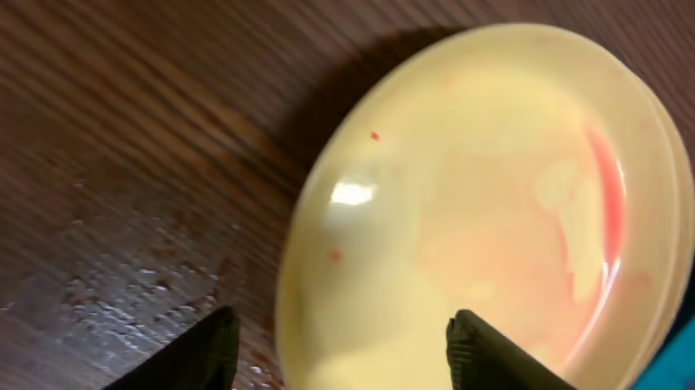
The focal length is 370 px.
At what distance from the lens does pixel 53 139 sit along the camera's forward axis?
0.425 feet

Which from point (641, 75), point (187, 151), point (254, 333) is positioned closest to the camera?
point (187, 151)

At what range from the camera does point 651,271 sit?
182 mm

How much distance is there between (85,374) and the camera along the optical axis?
14.8 centimetres

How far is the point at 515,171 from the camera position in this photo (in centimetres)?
17.0

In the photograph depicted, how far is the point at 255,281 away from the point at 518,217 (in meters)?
0.123

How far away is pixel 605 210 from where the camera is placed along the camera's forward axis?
0.183m

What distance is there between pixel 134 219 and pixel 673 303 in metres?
0.249

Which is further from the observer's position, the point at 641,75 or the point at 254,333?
the point at 641,75

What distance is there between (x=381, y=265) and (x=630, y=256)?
0.420ft

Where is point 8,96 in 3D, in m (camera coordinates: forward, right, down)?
(0.124, -0.115, -0.033)

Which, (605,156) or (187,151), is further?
(605,156)

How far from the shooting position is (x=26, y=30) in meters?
0.122

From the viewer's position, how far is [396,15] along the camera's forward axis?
0.150m

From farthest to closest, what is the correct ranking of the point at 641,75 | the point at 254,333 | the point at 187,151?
the point at 641,75 → the point at 254,333 → the point at 187,151

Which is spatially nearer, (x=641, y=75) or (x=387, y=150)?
(x=387, y=150)

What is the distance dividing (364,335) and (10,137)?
15.4cm

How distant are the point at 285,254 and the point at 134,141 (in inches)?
2.79

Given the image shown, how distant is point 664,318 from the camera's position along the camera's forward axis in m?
0.183

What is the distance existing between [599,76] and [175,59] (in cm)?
17.2

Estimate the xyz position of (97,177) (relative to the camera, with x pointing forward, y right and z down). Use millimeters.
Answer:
(135, -92, -6)

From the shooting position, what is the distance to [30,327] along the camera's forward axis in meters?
0.140

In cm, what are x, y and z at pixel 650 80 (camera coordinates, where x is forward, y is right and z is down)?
(18.5, 15.2, -5.7)
